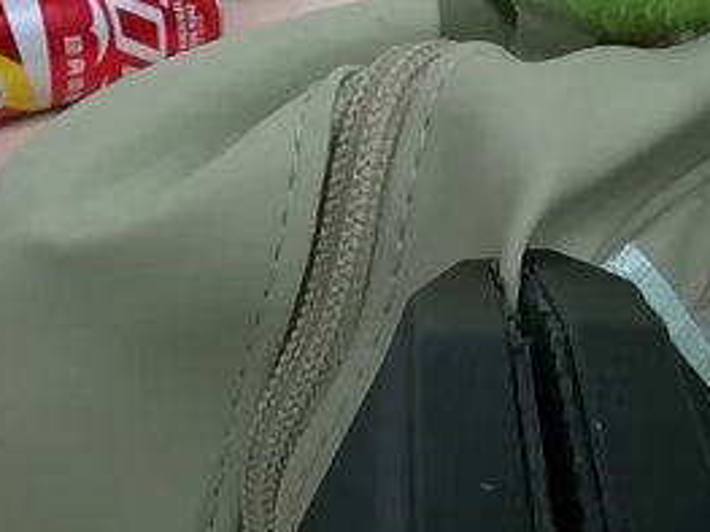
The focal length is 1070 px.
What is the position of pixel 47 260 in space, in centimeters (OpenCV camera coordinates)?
(-3.5, -0.1, 12.5)

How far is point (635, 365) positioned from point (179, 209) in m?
0.061

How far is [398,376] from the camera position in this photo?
74 mm

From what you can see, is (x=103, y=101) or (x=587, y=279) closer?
(x=587, y=279)

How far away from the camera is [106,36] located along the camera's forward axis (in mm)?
401

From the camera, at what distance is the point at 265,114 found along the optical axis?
0.133 meters

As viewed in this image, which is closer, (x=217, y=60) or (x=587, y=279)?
(x=587, y=279)

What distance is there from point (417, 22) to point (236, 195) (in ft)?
0.153

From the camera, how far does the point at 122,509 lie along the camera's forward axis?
0.128m

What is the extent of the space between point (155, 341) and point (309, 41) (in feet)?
0.154

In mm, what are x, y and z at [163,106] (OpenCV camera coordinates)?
(-24, -20, 136)

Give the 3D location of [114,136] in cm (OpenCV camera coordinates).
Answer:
(-3.0, -1.6, 13.4)

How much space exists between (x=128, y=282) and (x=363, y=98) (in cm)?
3.4

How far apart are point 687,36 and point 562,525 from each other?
0.087 m

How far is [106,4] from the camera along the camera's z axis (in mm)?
399

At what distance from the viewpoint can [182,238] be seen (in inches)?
4.67

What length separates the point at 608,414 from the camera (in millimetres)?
69

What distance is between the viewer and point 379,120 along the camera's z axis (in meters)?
0.113

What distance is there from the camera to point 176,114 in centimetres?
13.5

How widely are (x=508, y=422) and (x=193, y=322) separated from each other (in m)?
0.058
